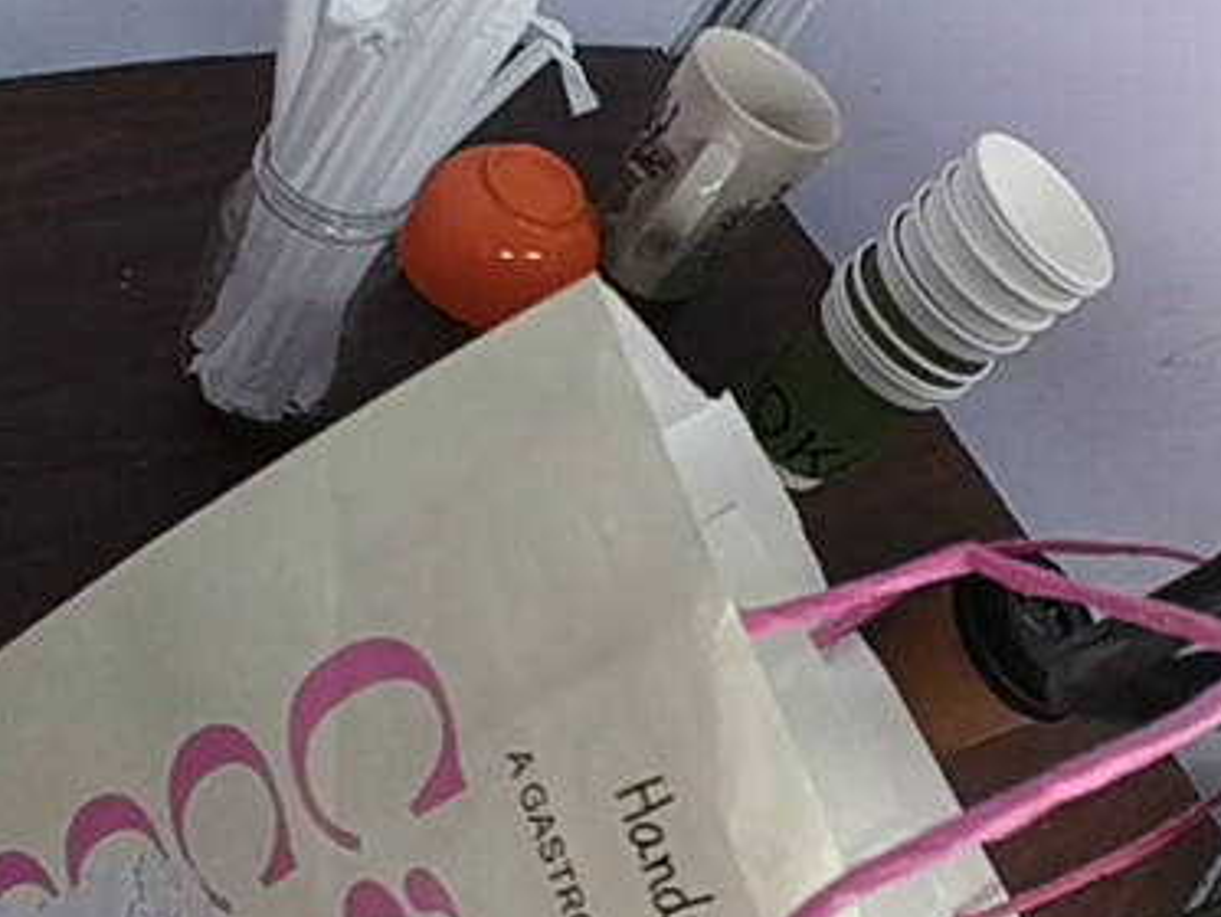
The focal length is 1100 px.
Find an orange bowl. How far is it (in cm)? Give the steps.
Location: (499, 234)
Endpoints: (405, 276), (579, 184)
Span in the image = √((579 − 405)² + (276 − 184)²) = 197 px
Actual span ≈ 10.0 cm
Distance from the camera = focal length × actual span ÷ span in the image = 1100 × 10.0 ÷ 197 = 55.8 cm
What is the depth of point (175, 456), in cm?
41.1
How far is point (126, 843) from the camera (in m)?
0.17
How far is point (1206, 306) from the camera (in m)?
0.64
